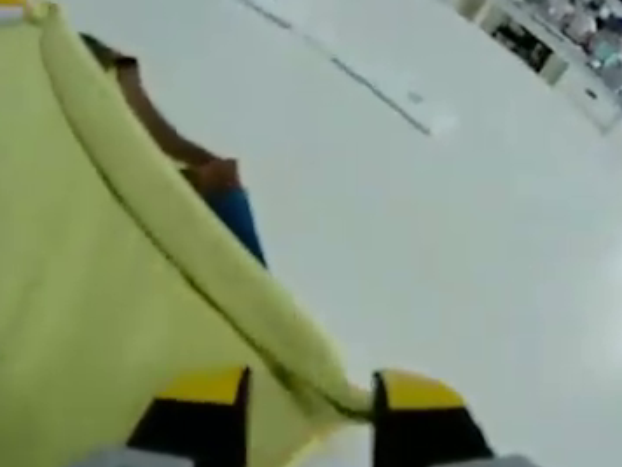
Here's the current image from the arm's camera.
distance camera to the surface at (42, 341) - 0.109 meters
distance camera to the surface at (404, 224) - 0.219 meters
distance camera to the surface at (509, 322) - 0.205 meters
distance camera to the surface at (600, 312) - 0.251 meters
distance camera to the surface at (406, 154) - 0.263 meters
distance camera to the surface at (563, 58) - 1.506 meters
